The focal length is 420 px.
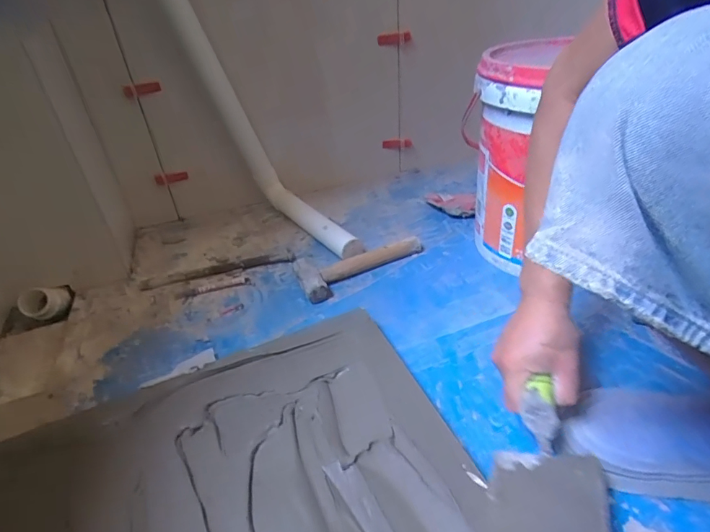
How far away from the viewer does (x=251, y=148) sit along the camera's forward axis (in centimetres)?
99.7

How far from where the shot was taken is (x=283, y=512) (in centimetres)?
40.9

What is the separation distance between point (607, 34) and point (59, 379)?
31.29 inches

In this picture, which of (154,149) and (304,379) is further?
(154,149)

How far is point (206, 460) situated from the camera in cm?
46.1

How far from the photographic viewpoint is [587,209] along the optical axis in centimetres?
24.7

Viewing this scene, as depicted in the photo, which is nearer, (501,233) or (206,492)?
(206,492)

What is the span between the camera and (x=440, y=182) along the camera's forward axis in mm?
1071

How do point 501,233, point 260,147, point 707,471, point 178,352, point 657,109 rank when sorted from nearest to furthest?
point 657,109, point 707,471, point 178,352, point 501,233, point 260,147

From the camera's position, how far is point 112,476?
0.457 meters

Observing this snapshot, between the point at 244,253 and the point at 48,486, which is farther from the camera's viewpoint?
the point at 244,253

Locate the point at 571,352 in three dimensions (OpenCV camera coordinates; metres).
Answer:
(0.215, 0.086, 0.420)

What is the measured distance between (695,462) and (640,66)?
380 mm

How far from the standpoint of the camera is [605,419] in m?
0.448

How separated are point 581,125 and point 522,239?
1.579ft

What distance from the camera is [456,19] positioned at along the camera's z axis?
1.082 meters

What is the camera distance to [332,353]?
0.573 m

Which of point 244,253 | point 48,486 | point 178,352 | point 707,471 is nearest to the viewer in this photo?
point 707,471

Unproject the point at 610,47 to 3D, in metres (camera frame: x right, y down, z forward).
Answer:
(0.225, -0.192, 0.372)

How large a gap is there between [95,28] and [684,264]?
95.2 cm

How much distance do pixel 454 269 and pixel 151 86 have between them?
719 millimetres

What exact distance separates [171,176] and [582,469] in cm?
93.0

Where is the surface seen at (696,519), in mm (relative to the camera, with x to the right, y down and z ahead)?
(335, 248, 413)
